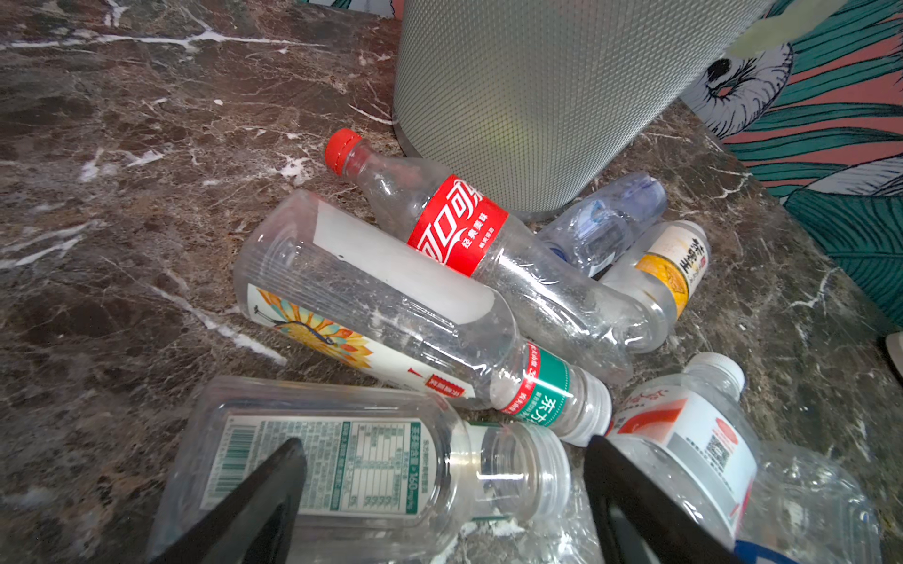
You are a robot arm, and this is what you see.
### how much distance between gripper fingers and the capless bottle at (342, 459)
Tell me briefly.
My estimate: 4.4 centimeters.

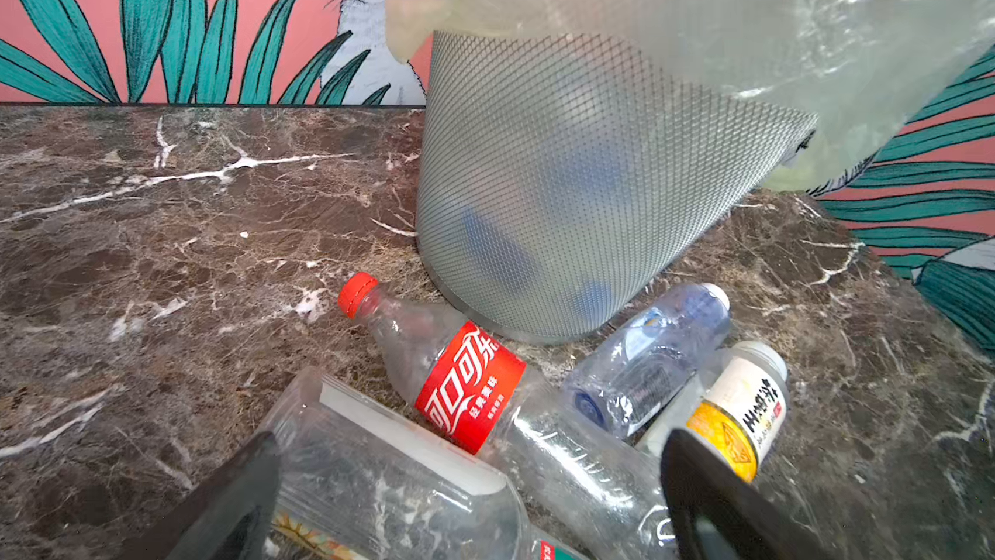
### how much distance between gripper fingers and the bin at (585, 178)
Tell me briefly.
My estimate: 14.6 centimeters.

